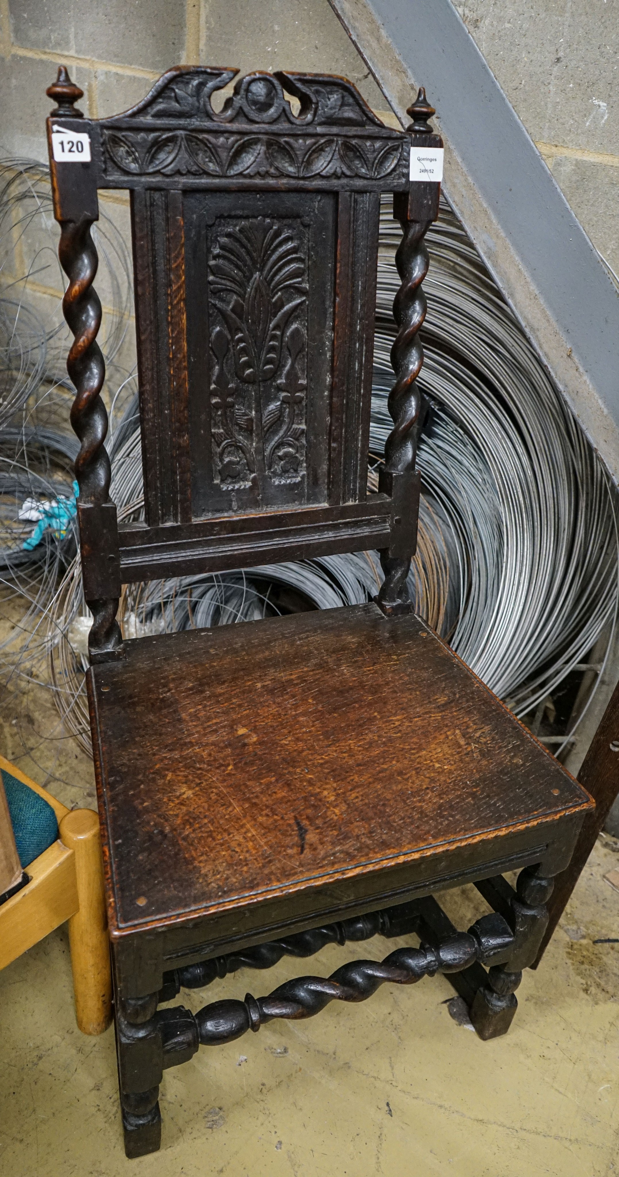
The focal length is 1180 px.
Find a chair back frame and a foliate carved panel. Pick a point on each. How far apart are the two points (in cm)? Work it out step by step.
Chair back frame: pixel (245, 325), depth ≈ 138.9 cm
Foliate carved panel: pixel (259, 347), depth ≈ 140.5 cm
Offset across the image ≈ 2.8 cm
Depth offset = 140.5 − 138.9 = 1.6 cm
Total distance = √(offset across the image² + depth offset²) = √(2.8² + 1.6²) = 3.2 cm
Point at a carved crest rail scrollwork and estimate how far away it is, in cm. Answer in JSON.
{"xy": [252, 131], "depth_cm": 130.0}
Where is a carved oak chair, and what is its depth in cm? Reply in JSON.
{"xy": [245, 479], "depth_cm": 146.3}
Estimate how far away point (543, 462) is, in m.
1.76
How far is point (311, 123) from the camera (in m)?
1.33
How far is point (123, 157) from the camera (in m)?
1.26
